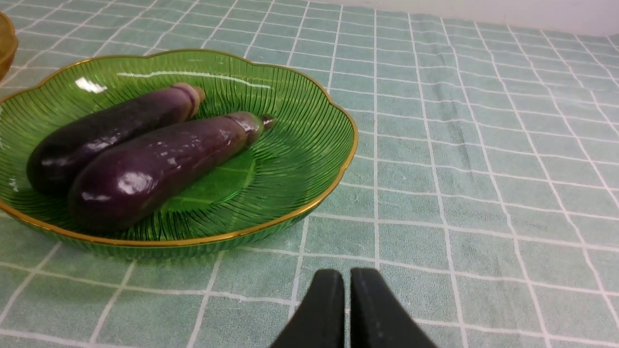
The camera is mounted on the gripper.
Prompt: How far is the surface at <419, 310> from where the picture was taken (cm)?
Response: The depth is 28.5 centimeters.

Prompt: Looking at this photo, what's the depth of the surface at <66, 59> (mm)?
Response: It's roughly 512 millimeters from the lens.

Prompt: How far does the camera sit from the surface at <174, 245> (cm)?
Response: About 26.0 centimeters from the camera.

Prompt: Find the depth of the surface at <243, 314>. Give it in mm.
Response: Approximately 275 millimeters.

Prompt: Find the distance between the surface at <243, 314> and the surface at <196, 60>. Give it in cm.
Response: I get 25.3 centimeters.

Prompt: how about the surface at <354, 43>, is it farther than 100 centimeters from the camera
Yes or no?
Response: no

